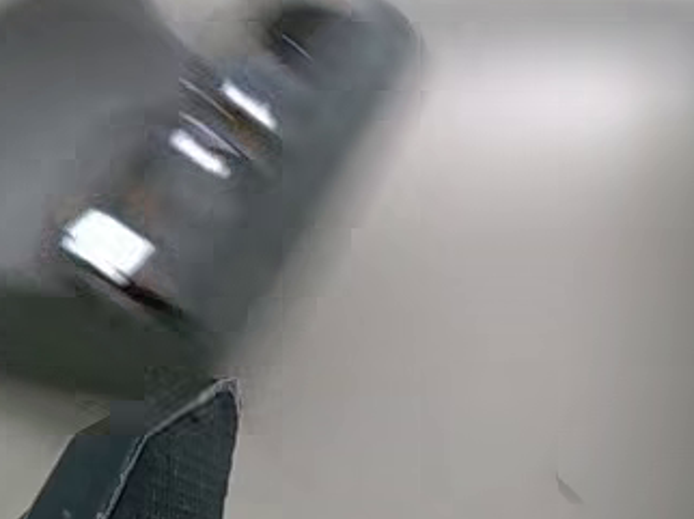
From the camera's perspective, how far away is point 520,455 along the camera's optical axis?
0.564 feet

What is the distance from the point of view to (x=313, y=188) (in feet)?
0.735

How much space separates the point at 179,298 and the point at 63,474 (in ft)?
0.319

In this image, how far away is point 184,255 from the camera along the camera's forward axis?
17.3 centimetres

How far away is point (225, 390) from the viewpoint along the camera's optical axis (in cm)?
9.9

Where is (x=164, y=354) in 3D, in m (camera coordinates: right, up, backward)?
(-0.037, -0.019, -0.176)

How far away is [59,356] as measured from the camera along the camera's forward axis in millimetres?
188

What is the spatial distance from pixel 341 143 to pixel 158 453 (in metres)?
0.170

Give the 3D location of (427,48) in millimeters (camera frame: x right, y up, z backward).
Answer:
(29, 74, -304)

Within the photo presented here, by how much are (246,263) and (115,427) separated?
113mm

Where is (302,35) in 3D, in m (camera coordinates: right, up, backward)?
(-0.012, 0.064, -0.251)

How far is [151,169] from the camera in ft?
0.636

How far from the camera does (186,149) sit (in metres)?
0.200

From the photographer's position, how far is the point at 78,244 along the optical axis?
173mm

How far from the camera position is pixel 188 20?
0.316m
